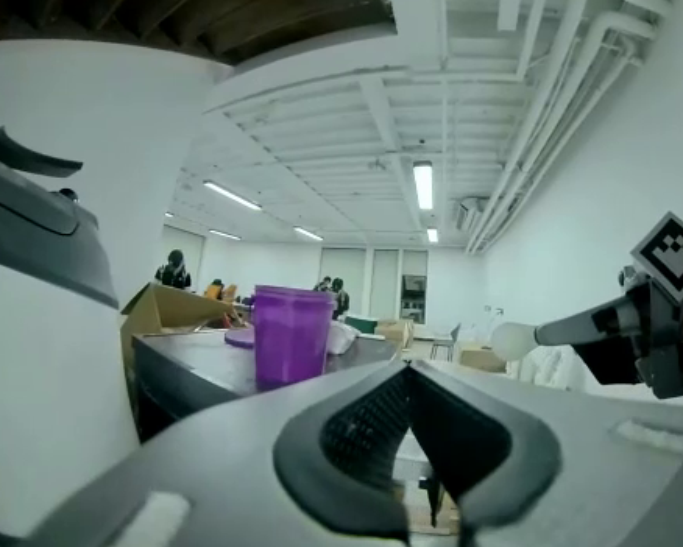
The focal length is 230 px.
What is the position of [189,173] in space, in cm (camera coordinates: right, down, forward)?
(-266.4, -158.5, 364.1)

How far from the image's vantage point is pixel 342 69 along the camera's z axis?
1181 millimetres

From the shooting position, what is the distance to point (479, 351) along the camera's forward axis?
2.461 metres

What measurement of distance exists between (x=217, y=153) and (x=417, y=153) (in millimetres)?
2649

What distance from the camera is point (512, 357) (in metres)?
0.212

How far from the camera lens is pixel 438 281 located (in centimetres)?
475.7

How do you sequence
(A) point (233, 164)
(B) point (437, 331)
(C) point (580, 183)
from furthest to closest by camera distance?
1. (B) point (437, 331)
2. (A) point (233, 164)
3. (C) point (580, 183)

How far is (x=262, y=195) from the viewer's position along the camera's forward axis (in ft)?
13.886

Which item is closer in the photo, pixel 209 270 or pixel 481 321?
pixel 481 321

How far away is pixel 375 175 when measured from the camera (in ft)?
9.902

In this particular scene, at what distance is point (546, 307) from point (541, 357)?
57.0cm

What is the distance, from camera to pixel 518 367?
1.952m

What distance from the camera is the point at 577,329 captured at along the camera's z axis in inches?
5.90

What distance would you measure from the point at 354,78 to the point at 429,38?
55.3cm

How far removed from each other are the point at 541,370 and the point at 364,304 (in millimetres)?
3874

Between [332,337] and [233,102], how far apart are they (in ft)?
6.642

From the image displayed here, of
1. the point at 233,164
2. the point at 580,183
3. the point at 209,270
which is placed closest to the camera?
the point at 580,183

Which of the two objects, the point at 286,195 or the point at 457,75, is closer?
the point at 457,75

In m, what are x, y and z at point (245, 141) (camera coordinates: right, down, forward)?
(-1.191, -1.498, 2.515)

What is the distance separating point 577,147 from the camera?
1.053 meters

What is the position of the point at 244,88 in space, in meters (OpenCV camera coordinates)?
(-0.803, -1.325, 1.442)

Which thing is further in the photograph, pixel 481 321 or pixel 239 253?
pixel 239 253

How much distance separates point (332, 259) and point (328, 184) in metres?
2.095
